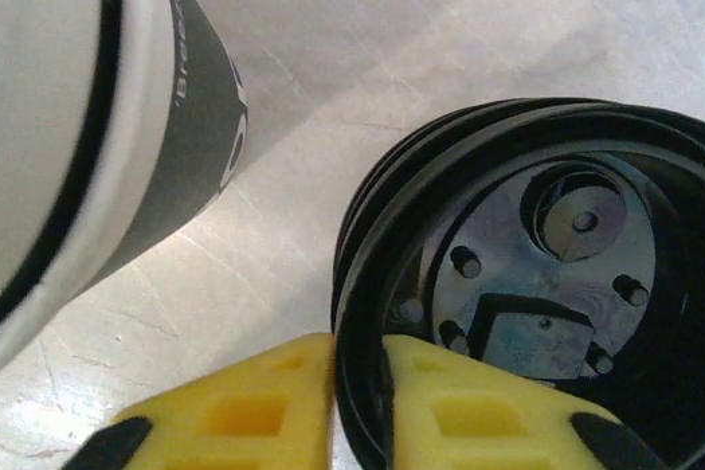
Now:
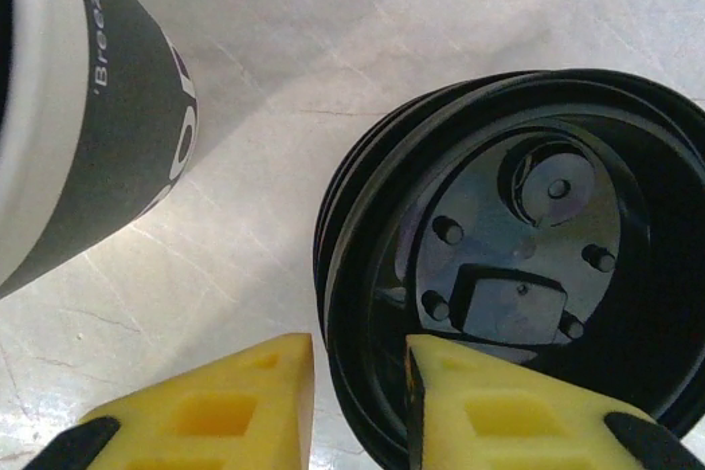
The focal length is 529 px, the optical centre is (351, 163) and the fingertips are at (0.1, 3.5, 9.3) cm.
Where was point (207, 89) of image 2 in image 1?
[256, 96]
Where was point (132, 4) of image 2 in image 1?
[200, 15]
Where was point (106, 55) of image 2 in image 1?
[186, 67]
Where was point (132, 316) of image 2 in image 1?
[171, 320]
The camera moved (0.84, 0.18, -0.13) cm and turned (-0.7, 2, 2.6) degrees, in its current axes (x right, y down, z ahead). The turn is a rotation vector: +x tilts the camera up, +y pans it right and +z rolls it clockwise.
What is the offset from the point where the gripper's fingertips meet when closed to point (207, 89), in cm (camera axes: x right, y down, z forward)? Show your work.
Match in image 1: (256, 96)
Lens distortion: small
Without the rotation = (256, 96) rotated by (0.7, -2, -2.6) degrees = (234, 94)
Shift in x = 234 − 207 = 27 px
Pixels from centre = 234 − 351 = -117 px
Depth = (focal length × move right − pixels from centre × move ahead) ÷ shift = (529 × 0.84 − (-117) × (-0.13)) ÷ 27 = (444.36 − 15.21) ÷ 27 = 429.15 ÷ 27 = 15.9 cm
Right of the camera = (x − centre x) × depth ÷ focal length = (207 − 351) × 15.9 ÷ 529 = -4.3 cm
Down from the camera = (y − centre y) × depth ÷ focal length = (89 − 163) × 15.9 ÷ 529 = -2.2 cm
From the fingertips = (right, down, depth) − fingertips = (-4.3, -2.2, 15.9) − (0.1, 3.5, 9.3) = (-4.4, -5.7, 6.6) cm
Would the fingertips close on that exact spot? no
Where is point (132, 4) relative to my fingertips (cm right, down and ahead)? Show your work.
Match in image 1: (200, 15)
Lens distortion: small
Without the rotation = (200, 15) rotated by (0.7, -2, -2.6) degrees = (172, 14)
Shift in x = 172 − 132 = 40 px
Pixels from centre = 172 − 351 = -179 px
Depth = (focal length × move right − pixels from centre × move ahead) ÷ shift = (529 × 0.84 − (-179) × (-0.13)) ÷ 40 = (444.36 − 23.27) ÷ 40 = 421.09 ÷ 40 = 10.5 cm
Right of the camera = (x − centre x) × depth ÷ focal length = (132 − 351) × 10.5 ÷ 529 = -4.3 cm
Down from the camera = (y − centre y) × depth ÷ focal length = (4 − 163) × 10.5 ÷ 529 = -3.2 cm
From the fingertips = (right, down, depth) − fingertips = (-4.3, -3.2, 10.5) − (0.1, 3.5, 9.3) = (-4.4, -6.7, 1.2) cm
Would the fingertips close on that exact spot? no
